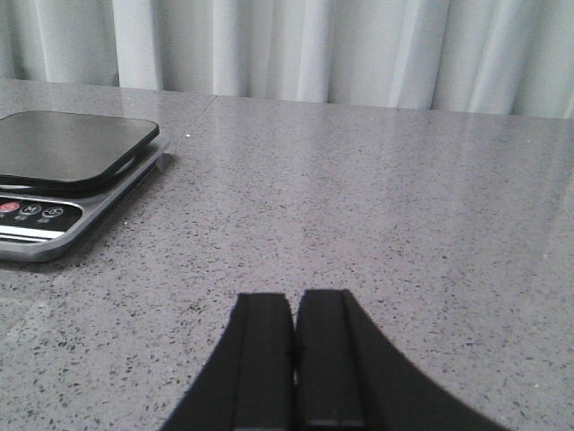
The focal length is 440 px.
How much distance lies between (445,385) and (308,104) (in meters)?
0.514

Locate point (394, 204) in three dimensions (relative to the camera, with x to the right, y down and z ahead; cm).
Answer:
(9.3, -0.1, 37.3)

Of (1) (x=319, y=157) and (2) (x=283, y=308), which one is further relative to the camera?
(1) (x=319, y=157)

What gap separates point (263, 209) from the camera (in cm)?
35.1

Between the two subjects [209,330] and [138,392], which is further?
[209,330]

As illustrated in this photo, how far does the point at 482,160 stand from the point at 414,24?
25.5 cm

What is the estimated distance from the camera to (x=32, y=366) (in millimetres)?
202

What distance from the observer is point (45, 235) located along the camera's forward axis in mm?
260

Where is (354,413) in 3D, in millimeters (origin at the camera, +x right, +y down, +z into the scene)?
(11, 33, 71)

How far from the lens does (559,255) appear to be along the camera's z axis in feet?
1.037

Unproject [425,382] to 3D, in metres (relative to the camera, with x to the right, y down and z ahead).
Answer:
(0.023, 0.028, 0.071)

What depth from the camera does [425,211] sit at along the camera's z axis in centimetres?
36.4

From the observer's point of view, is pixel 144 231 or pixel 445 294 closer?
pixel 445 294

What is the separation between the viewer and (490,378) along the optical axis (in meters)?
0.212

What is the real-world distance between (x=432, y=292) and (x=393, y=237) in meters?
0.063

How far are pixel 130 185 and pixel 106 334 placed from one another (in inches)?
5.64

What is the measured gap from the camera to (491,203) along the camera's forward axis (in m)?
0.386

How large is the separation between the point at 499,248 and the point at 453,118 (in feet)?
1.211

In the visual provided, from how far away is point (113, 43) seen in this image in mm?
710

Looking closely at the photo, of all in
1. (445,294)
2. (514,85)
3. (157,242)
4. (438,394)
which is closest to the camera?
(438,394)

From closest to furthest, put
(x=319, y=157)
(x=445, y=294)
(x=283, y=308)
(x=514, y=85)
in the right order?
1. (x=283, y=308)
2. (x=445, y=294)
3. (x=319, y=157)
4. (x=514, y=85)

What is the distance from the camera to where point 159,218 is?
328mm

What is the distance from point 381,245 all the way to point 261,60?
46.6 centimetres
